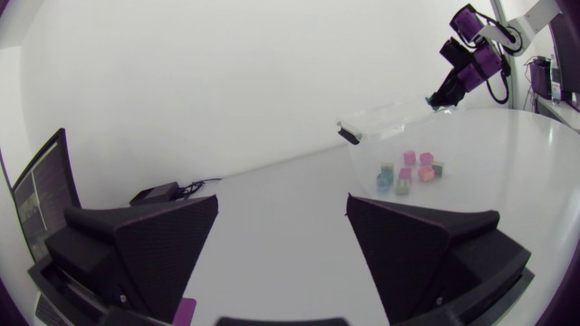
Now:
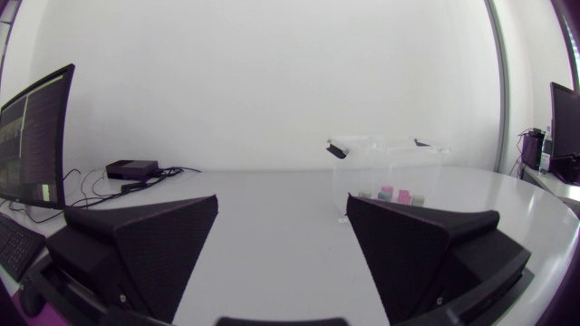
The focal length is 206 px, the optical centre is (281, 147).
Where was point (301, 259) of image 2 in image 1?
[337, 254]
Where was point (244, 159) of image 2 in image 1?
[259, 156]
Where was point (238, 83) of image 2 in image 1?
[232, 83]
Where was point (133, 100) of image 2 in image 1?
[134, 130]
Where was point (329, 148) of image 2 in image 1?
[341, 133]
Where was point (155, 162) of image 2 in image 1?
[174, 183]
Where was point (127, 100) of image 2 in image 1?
[128, 132]
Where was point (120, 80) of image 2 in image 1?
[116, 115]
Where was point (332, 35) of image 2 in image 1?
[312, 7]
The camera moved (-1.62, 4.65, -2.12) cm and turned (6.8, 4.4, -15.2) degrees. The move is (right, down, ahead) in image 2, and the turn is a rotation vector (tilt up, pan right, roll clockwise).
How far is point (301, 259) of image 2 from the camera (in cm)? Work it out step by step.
In image 1: (337, 254)
Lens distortion: too large to triangulate
Depth by eye: about 31.4 cm
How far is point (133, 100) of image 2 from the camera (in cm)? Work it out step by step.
In image 1: (134, 130)
Lens distortion: too large to triangulate
Depth by eye: about 73.8 cm
